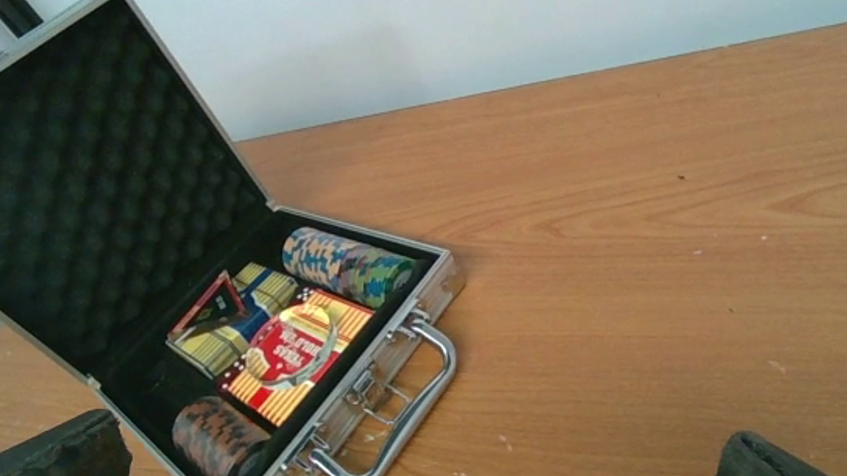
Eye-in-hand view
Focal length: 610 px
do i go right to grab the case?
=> no
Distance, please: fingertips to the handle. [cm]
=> 25.9 centimetres
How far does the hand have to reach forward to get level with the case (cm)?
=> 32.9 centimetres
